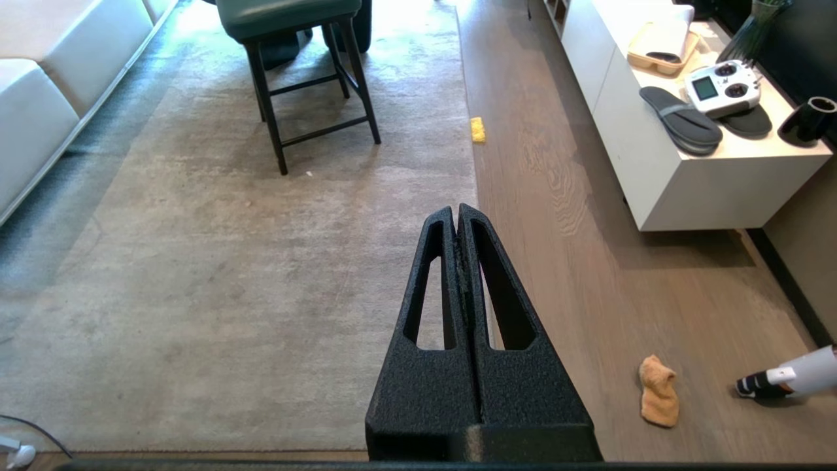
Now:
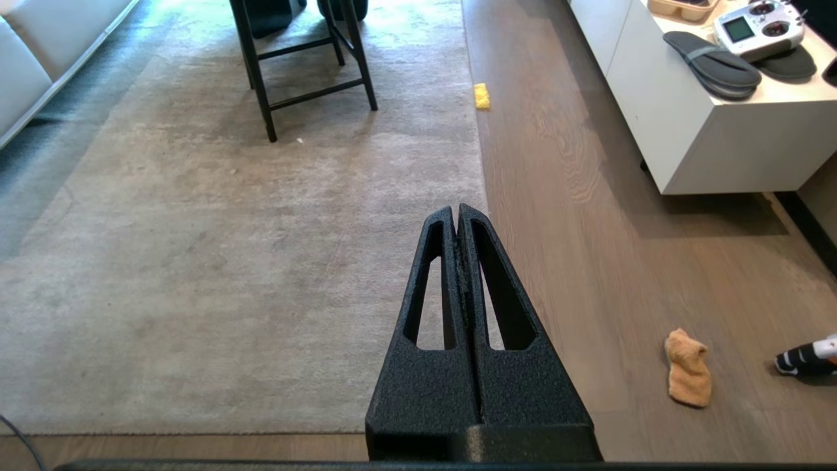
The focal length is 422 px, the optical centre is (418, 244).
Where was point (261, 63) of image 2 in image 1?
[273, 97]
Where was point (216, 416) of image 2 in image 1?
[240, 435]
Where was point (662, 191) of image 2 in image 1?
[639, 228]
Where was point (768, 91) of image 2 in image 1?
[729, 147]
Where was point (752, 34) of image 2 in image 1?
[716, 94]
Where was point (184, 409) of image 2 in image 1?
[211, 428]
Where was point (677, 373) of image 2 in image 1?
[649, 397]
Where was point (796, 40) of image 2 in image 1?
[754, 102]
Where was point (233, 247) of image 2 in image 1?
[250, 277]
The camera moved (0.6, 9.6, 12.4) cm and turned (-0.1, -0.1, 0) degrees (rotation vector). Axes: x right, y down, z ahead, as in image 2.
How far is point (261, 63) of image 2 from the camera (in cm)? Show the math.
In image 1: (273, 97)
Lens distortion: small
Corrected for the turn = (273, 97) rotated by (0.1, 0.1, 0) degrees = (274, 96)
Parallax in y = 96 - 63 = 33 px
Pixels from centre = 96 - 244 = -148 px
Depth = (focal length × move down - pixels from centre × move ahead) / parallax = (422 × 9.6 - (-148) × 12.4) / 33 = (4051.2 - (-1835.2)) / 33 = 5886.4 / 33 = 178.4 cm
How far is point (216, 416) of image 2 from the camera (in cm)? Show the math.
In image 1: (240, 435)
Lens distortion: small
Corrected for the turn = (240, 435) rotated by (0.1, 0.1, 0) degrees = (241, 434)
Parallax in x = 241 - 216 = 25 px
Pixels from centre = 241 - 418 = -177 px
Depth = (focal length × move right - pixels from centre × move ahead) / parallax = (422 × 0.6 - (-177) × 12.4) / 25 = (253.2 - (-2194.8)) / 25 = 2448 / 25 = 97.9 cm
